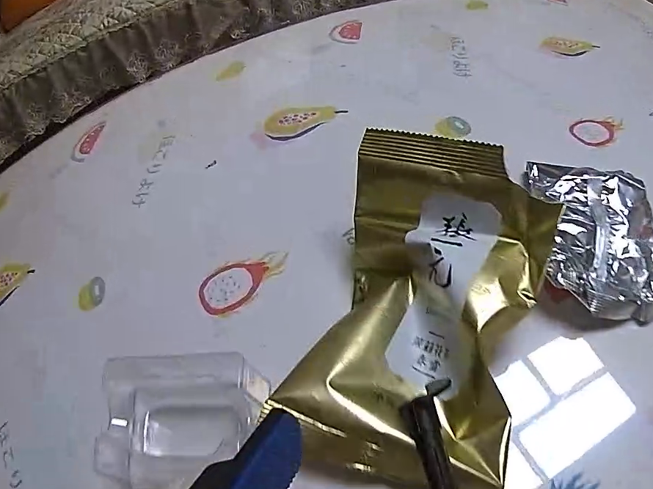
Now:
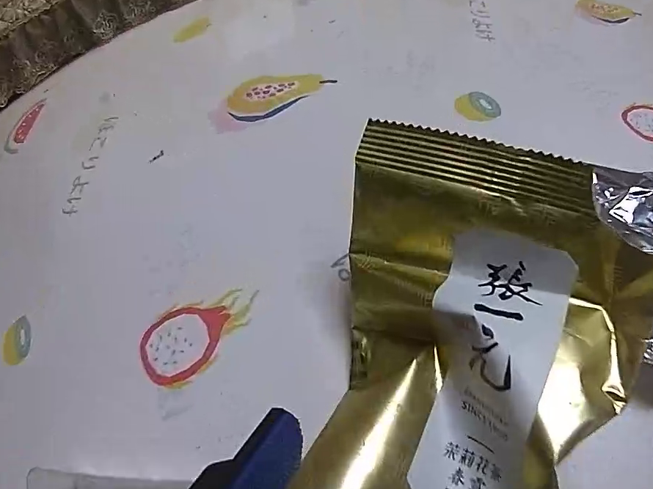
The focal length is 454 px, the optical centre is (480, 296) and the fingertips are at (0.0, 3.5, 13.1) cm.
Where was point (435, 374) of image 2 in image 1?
[408, 292]
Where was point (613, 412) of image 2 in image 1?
[525, 306]
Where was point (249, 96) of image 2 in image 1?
[280, 122]
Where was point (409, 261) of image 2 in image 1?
[392, 218]
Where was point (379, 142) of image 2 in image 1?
[373, 142]
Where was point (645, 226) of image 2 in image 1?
[573, 202]
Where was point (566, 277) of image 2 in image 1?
[493, 222]
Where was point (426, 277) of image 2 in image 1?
[403, 227]
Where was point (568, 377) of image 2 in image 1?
[490, 279]
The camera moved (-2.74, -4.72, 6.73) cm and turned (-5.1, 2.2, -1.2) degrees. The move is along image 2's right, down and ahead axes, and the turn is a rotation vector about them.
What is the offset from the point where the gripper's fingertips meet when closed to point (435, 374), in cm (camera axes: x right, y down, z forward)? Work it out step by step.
Same point in image 1: (408, 292)
Lens distortion: small
With the camera's turn undone = (408, 292) rotated by (5.1, -2.2, 1.2) degrees = (390, 250)
Shift in y = 250 - 374 = -124 px
Pixels from centre = 250 - 296 = -46 px
Depth = (focal length × move down - pixels from centre × move ahead) / shift = (454 × (-4.72) - (-46) × 6.73) / (-124) = (-2142.88 - (-309.58)) / (-124) = -1833.3 / (-124) = 14.8 cm
Right of the camera = (x - centre x) × depth / focal length = (435 - 480) × 14.8 / 454 = -1.5 cm
Down from the camera = (y - centre y) × depth / focal length = (374 - 296) × 14.8 / 454 = 2.5 cm
Offset = (right, down, depth) - fingertips = (-1.5, 2.5, 14.8) - (0.0, 3.5, 13.1) = (-1.5, -1.0, 1.7) cm
Is that point where the fingertips would close? no
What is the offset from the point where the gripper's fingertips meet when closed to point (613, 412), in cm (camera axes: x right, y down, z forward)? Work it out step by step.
Same point in image 1: (525, 306)
Lens distortion: small
With the camera's turn undone = (525, 306) rotated by (5.1, -2.2, 1.2) degrees = (508, 266)
Shift in y = 266 - 412 = -146 px
Pixels from centre = 266 - 296 = -30 px
Depth = (focal length × move down - pixels from centre × move ahead) / shift = (454 × (-4.72) - (-30) × 6.73) / (-146) = (-2142.88 - (-201.9)) / (-146) = -1940.98 / (-146) = 13.3 cm
Right of the camera ≈ 4.1 cm
Down from the camera ≈ 3.6 cm
Offset = (right, down, depth) - fingertips = (4.1, 3.6, 13.3) - (0.0, 3.5, 13.1) = (4.1, 0.1, 0.2) cm
Is that point where the fingertips would close? maybe
